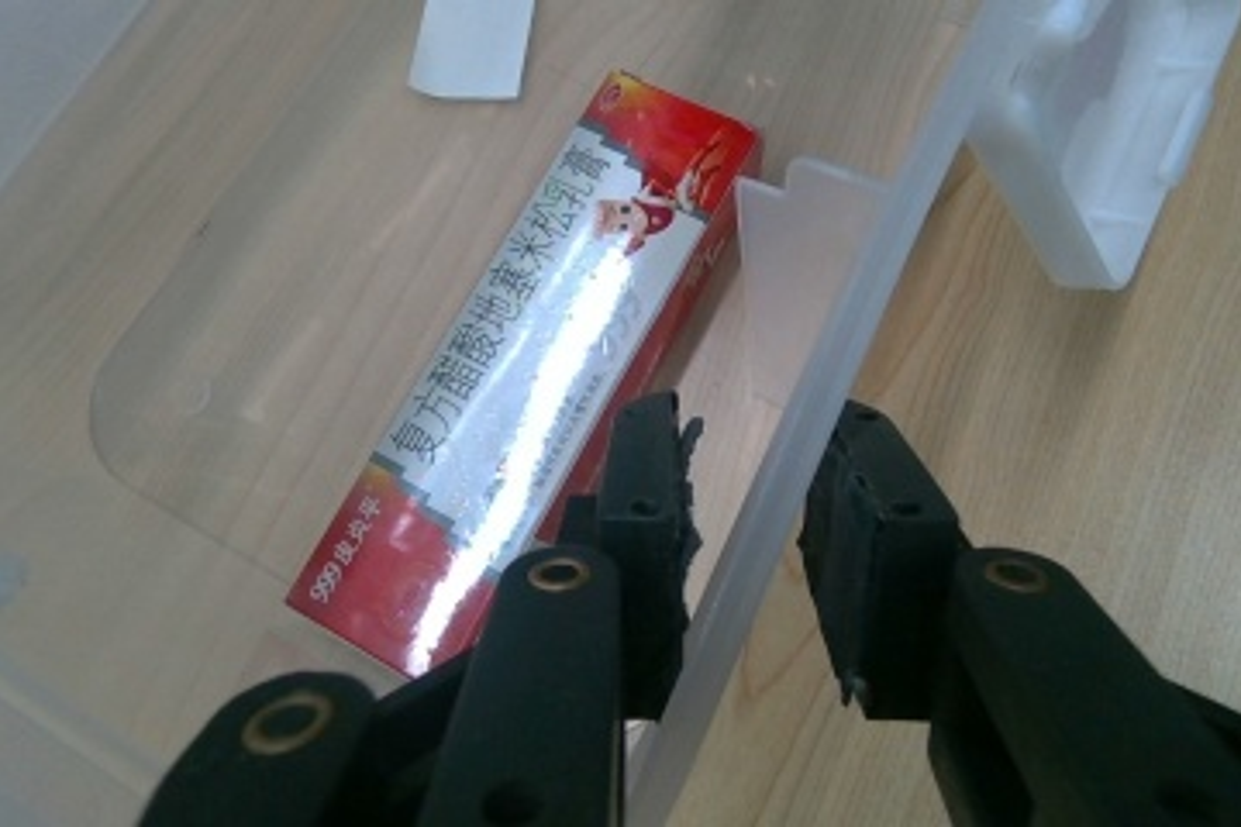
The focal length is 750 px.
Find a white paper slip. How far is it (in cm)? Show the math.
Position in the image: (467, 63)
Edges: (418, 49), (525, 49)
Apparent size = 525 - 418 = 107 px
Actual size: about 3.2 cm
Depth = focal length * actual size / apparent size = 750 * 3.2 / 107 = 22.4 cm
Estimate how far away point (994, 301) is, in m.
0.18
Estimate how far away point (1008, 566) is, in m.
0.07
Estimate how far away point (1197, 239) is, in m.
0.18
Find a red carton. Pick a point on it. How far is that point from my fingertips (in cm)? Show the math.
Where the fingertips would meet: at (736, 456), depth: about 11.2 cm
Red carton: at (591, 287), depth: about 16.2 cm
Ahead = object depth - fingertip depth = 16.2 - 11.2 = 5.0 cm
Right of the fingertips: about -2.7 cm
Down from the fingertips: about -3.4 cm
Distance = sqrt(ahead^2 + right^2 + down^2) = sqrt(5.0^2 + (-2.7)^2 + (-3.4)^2) = 6.6 cm
